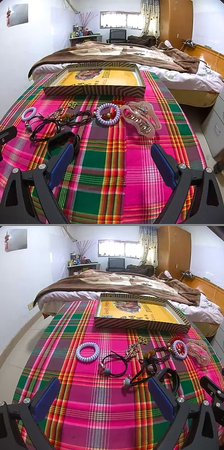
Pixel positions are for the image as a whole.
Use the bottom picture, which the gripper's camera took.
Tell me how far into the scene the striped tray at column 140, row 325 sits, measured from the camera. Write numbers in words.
Thirty centimetres
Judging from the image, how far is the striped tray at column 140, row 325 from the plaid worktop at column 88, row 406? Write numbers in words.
Twenty-four centimetres
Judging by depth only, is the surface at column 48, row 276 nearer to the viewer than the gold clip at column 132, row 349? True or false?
False
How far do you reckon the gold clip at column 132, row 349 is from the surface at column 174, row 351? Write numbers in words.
Eleven centimetres
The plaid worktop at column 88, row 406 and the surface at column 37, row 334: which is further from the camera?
The surface at column 37, row 334
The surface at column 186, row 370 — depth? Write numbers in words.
Twenty centimetres
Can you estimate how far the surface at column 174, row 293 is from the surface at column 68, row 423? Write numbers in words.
One hundred forty-four centimetres
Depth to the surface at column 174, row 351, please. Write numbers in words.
Twenty-three centimetres
